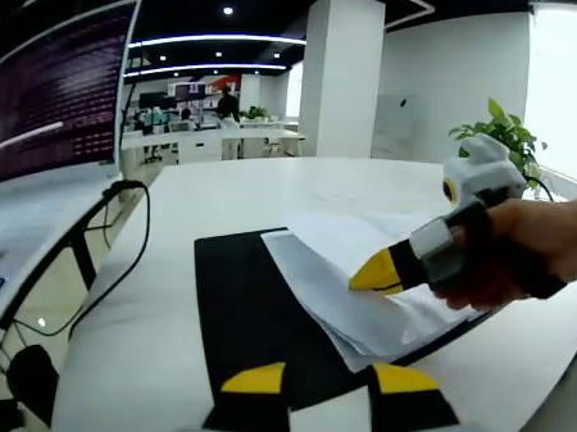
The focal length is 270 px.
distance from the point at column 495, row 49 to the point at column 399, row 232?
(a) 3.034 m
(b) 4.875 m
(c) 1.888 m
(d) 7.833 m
(a) 3.034 m

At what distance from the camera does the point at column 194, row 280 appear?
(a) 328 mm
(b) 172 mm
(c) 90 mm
(a) 328 mm

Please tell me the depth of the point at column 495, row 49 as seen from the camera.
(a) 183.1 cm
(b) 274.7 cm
(a) 183.1 cm

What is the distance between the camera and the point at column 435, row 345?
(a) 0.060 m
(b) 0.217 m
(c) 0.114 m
(b) 0.217 m

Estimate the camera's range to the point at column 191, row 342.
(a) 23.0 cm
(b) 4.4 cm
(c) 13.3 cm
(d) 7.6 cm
(a) 23.0 cm

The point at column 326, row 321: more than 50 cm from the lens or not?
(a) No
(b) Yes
(a) No

